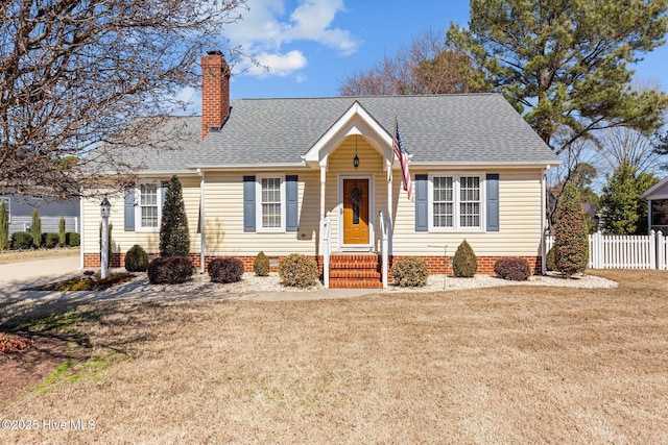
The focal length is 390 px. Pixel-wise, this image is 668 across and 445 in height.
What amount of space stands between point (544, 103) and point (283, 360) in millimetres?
16618

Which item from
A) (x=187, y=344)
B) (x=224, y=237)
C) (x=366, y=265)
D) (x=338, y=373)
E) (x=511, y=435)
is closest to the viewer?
(x=511, y=435)

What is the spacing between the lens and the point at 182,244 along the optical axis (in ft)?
38.6

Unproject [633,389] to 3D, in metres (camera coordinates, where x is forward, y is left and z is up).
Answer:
(3.99, -3.09, -1.73)

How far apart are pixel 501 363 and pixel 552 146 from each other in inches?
783

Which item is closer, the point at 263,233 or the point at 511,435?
the point at 511,435

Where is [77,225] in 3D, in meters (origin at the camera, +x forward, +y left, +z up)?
(26.38, 17.54, -0.21)

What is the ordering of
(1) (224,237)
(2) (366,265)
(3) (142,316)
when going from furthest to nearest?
1. (1) (224,237)
2. (2) (366,265)
3. (3) (142,316)

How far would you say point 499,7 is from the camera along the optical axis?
18203 millimetres

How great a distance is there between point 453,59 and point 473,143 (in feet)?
45.9

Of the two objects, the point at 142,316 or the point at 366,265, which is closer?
the point at 142,316

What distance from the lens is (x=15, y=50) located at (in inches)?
167

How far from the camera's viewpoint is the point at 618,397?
3793 millimetres

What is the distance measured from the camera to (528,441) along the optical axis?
3.06 metres

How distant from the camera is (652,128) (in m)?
17.2

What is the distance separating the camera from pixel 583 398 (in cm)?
377

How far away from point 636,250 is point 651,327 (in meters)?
8.57

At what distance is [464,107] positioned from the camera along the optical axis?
14.3m

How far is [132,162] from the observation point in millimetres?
13344

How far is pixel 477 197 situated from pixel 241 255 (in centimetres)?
750

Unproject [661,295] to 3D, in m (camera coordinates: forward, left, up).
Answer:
(8.70, -7.39, -1.65)

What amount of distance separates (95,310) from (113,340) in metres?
2.34
